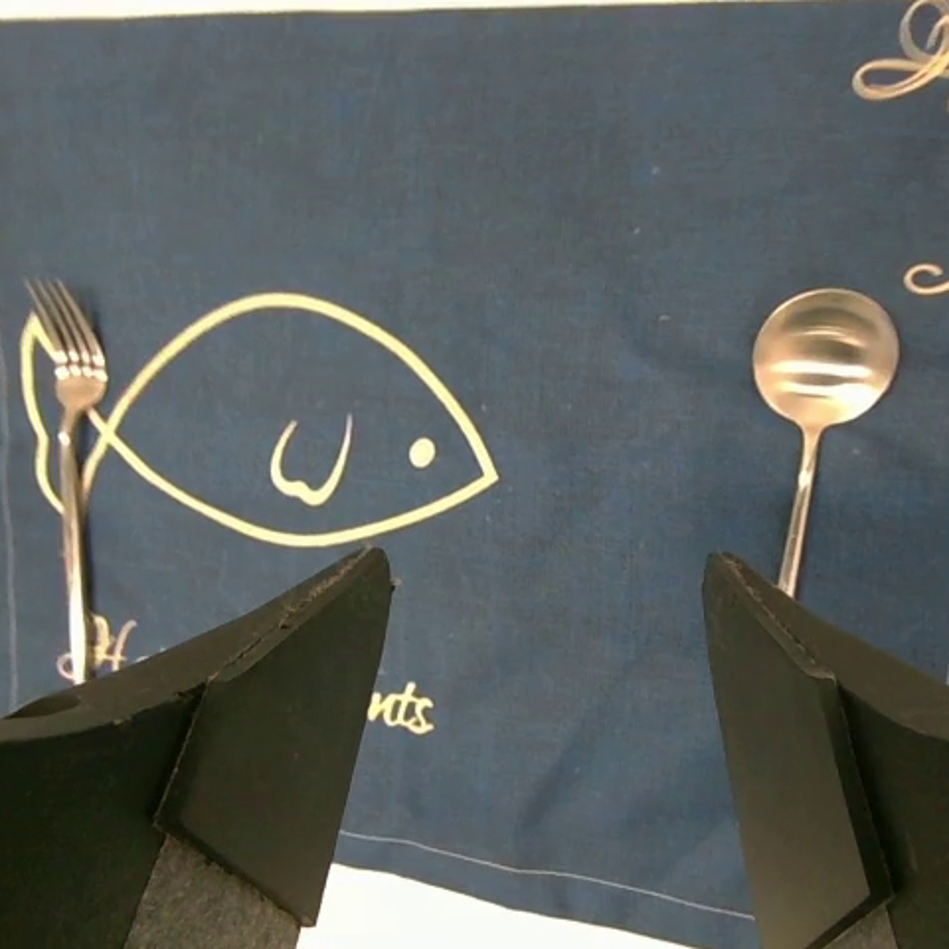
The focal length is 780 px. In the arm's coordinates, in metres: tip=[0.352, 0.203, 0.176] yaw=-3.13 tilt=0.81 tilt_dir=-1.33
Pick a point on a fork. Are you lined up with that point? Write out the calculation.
Fork: at (66, 455)
Spot straight below the gripper: (655, 485)
Gap right in the image ≈ -0.272 m
Gap up in the image ≈ 0.007 m
Image right, in the arm's axes = (cos(yaw), sin(yaw)) = (cos(-3.13), sin(-3.13)) = (-1.000, -0.012)
Image up, in the arm's axes = (-sin(yaw), cos(yaw)) = (0.012, -1.000)
Move = gap right · image right + gap up · image up = -0.272 · (-1.000, -0.012) + 0.007 · (0.012, -1.000) = (0.272, -0.004) m
New position = tip + move = (0.352, 0.203) + (0.272, -0.004) = (0.624, 0.199) m
Distance to move = √(0.272² + (-0.004)²) = 0.272 m
Lined up (within 0.02 m)? 0.272 ≥ 0.02, so no
